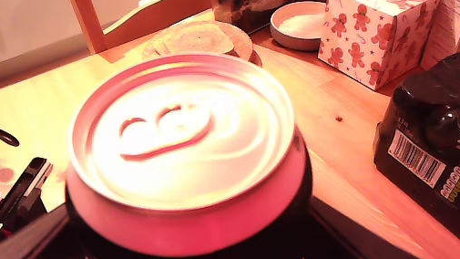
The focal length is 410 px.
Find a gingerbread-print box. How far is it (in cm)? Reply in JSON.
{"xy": [374, 37], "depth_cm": 55.7}
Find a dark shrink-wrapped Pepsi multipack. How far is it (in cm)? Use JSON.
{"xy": [423, 144], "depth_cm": 42.1}
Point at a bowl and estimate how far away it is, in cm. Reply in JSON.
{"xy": [297, 23], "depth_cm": 72.7}
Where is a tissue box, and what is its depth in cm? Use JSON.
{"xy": [451, 33], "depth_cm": 55.3}
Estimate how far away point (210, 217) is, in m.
0.086
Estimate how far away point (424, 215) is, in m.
0.448
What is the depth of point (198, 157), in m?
0.094
